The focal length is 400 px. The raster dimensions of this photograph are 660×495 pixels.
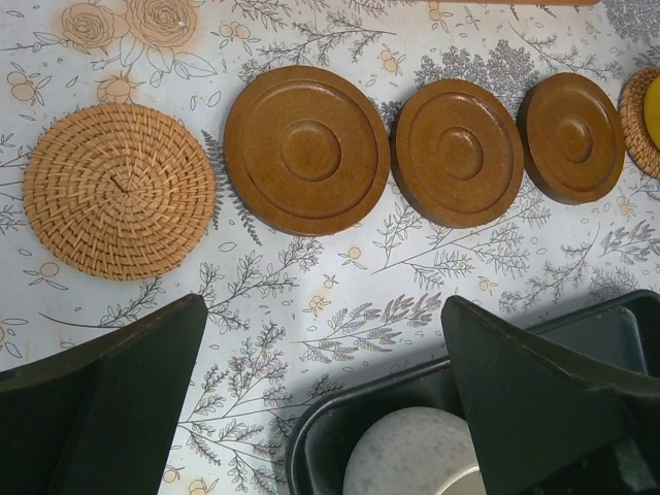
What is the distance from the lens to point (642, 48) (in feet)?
1.239

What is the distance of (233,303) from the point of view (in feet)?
0.797

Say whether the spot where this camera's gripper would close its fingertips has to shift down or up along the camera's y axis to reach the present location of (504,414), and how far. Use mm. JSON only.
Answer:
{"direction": "down", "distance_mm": 21}

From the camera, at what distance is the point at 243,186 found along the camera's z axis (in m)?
0.238

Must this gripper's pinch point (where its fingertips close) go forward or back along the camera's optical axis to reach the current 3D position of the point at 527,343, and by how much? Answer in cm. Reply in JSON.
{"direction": "back", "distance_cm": 5.3}

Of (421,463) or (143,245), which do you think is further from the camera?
(143,245)

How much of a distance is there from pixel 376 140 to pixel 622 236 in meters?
0.252

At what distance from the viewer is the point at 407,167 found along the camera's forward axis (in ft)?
0.903

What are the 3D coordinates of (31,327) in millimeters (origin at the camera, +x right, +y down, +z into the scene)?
(-158, 39, 209)

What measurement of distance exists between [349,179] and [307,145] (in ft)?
0.113

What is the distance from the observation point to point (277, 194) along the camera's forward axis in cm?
24.6

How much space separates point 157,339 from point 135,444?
2.6 centimetres

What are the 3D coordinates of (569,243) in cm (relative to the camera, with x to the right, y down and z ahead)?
(19.9, -0.8, 33.3)

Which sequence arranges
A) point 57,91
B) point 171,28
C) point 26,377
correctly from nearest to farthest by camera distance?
point 26,377
point 57,91
point 171,28

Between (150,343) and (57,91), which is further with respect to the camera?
(57,91)

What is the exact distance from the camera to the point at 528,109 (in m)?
0.313

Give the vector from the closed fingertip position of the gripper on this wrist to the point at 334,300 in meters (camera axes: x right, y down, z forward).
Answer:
(0.005, 0.013, 0.114)

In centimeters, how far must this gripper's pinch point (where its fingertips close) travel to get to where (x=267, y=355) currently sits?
11.4

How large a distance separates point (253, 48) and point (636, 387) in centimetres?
26.5

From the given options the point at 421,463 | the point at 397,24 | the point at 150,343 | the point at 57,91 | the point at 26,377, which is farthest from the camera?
the point at 397,24

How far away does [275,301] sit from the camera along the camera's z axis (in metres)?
0.251

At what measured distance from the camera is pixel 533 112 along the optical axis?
0.315 meters

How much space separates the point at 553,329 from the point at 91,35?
0.357m

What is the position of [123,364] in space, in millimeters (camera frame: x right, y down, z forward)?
(-48, 26, 92)

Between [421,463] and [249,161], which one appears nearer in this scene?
[421,463]

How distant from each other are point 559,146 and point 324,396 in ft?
0.890

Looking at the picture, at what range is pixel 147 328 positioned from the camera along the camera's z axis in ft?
0.352
